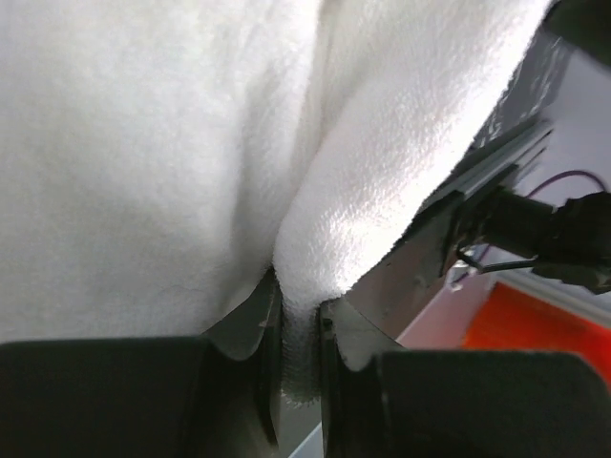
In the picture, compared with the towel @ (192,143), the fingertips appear lower.
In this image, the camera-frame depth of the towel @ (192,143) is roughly 4 inches.
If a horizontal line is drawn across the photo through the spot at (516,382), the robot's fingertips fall above it.
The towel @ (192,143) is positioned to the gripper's left.
